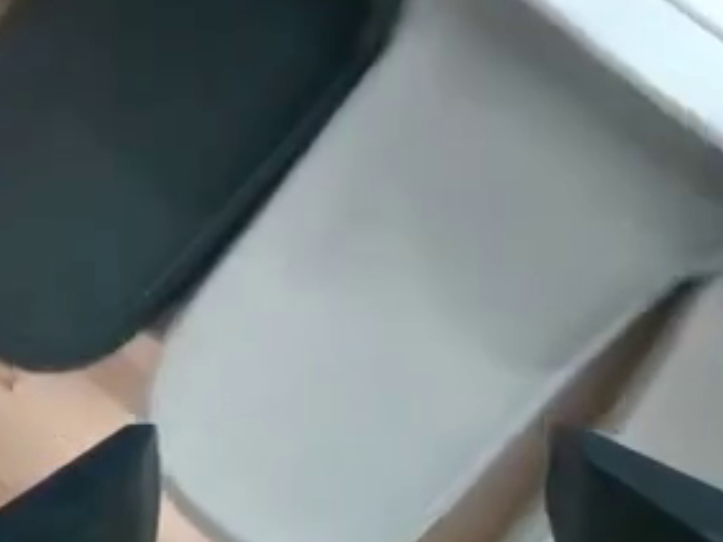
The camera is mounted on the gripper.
Euclidean distance point (614, 520) to the grey slides at (507, 246) = 13.1 centimetres.
sensor-to-grey slides at (507, 246) distance = 21.7 centimetres.
point (614, 520) depth = 9.1 centimetres.
point (435, 515) depth value = 20.4 centimetres.
depth at point (407, 251) = 21.3 centimetres.
camera range to point (358, 387) = 20.4 centimetres.
